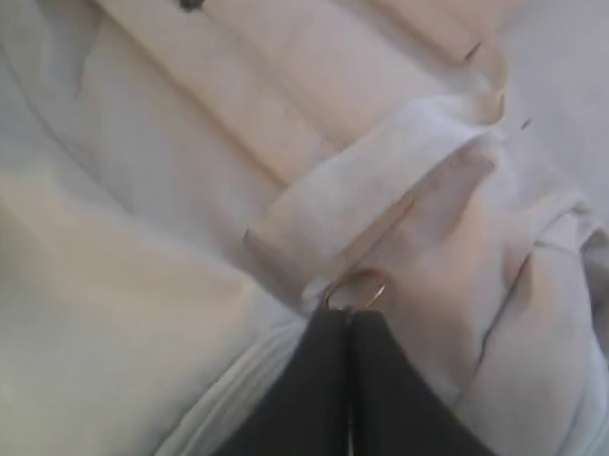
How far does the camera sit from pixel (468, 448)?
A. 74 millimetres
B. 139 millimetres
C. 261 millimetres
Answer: A. 74 millimetres
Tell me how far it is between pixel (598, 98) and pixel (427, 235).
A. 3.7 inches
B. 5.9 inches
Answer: B. 5.9 inches
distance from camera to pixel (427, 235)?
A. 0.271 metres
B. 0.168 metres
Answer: A. 0.271 metres
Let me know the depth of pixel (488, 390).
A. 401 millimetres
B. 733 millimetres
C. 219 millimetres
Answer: C. 219 millimetres
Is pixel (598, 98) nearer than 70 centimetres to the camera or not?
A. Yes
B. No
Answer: A. Yes
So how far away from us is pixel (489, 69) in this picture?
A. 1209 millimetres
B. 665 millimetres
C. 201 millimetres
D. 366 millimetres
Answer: D. 366 millimetres
